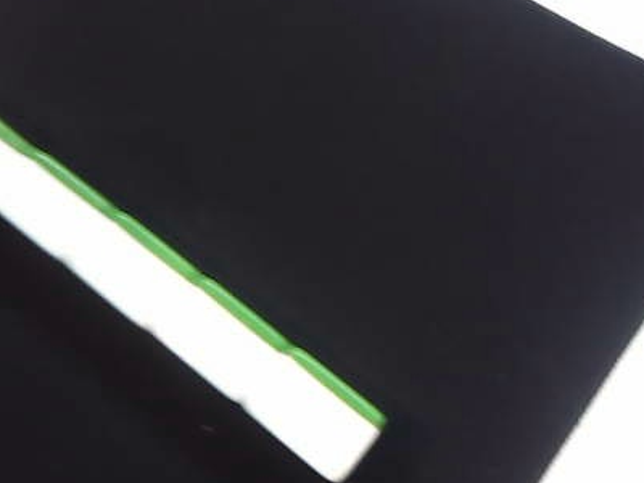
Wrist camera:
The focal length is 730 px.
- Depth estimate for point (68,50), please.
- Roughly 11.0 inches from the viewpoint.
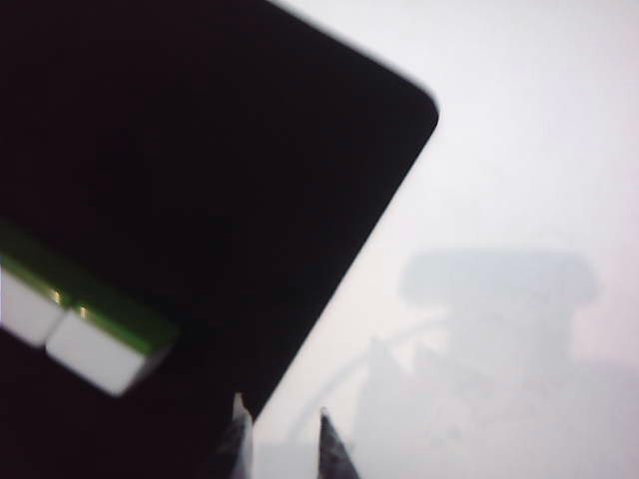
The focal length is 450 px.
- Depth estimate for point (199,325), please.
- Roughly 8.0 inches from the viewpoint.
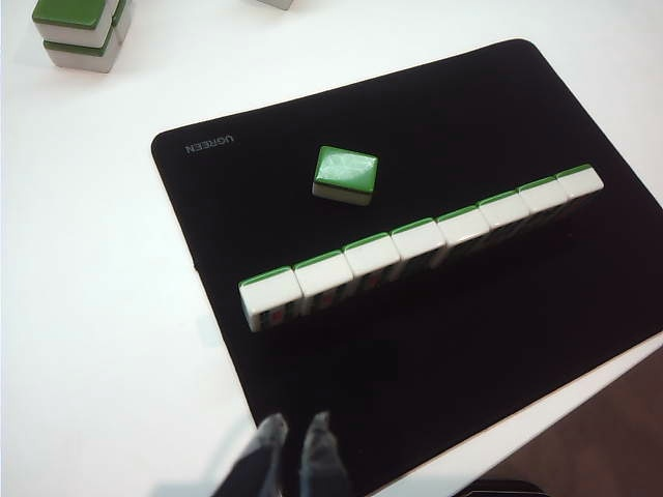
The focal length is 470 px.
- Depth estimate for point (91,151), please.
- Roughly 13.7 inches from the viewpoint.
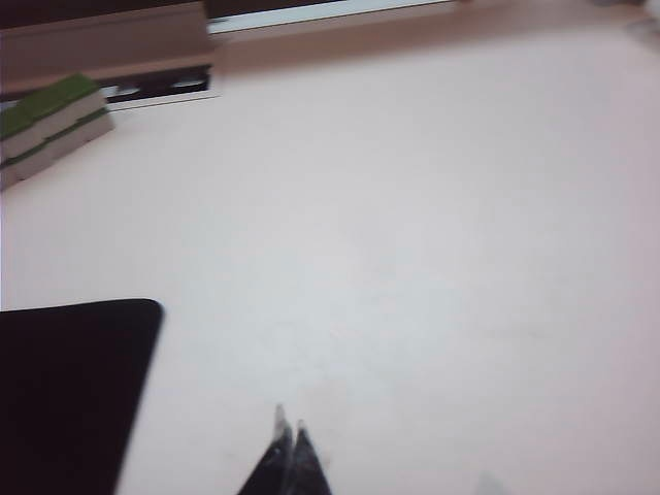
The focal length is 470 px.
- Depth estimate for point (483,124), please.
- Roughly 16.3 inches from the viewpoint.
